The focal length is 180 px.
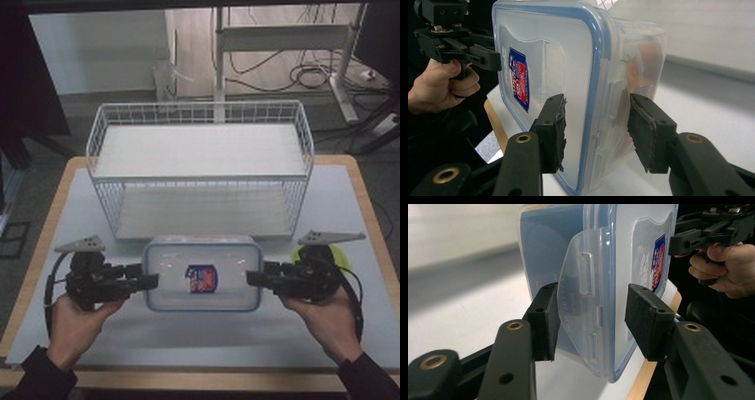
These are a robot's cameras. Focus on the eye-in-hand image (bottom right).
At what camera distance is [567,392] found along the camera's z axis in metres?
0.196

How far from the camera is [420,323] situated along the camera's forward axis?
0.167 m

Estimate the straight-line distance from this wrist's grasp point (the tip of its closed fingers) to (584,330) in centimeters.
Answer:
2.7

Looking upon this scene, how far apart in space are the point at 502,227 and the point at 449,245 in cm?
8.8

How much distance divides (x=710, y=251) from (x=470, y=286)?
29.2 cm

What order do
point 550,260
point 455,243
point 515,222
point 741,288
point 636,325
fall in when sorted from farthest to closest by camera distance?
1. point 515,222
2. point 741,288
3. point 455,243
4. point 550,260
5. point 636,325

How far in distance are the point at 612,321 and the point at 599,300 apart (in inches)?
0.69

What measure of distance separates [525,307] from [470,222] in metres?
0.149

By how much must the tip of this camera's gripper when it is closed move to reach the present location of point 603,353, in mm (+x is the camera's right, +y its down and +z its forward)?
(6, 37, 20)

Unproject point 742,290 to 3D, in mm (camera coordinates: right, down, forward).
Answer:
(234, -18, 257)

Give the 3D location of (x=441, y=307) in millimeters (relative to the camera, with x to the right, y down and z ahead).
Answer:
(-145, 6, 183)

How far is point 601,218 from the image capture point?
0.306 ft

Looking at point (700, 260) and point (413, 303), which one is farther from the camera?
point (700, 260)

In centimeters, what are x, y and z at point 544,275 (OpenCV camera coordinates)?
(-3.1, -2.2, 14.7)

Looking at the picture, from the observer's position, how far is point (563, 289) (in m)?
0.125

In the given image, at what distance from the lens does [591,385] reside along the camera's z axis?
213 mm

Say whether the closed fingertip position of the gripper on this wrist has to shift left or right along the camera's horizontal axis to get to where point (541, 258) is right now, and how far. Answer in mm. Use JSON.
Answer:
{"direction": "left", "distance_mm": 42}

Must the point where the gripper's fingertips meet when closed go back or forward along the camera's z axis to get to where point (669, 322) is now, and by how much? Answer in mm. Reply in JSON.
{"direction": "back", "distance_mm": 32}

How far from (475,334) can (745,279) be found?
1.119 ft

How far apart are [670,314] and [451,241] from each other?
0.258m

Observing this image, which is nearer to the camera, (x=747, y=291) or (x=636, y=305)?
(x=636, y=305)

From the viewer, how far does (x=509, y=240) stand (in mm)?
267

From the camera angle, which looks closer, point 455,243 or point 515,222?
point 455,243

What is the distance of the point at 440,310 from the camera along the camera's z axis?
18.1cm

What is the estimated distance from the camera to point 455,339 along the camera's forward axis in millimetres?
173

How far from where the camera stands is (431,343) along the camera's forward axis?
162 millimetres

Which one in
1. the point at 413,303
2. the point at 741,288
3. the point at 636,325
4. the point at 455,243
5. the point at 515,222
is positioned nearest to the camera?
the point at 636,325
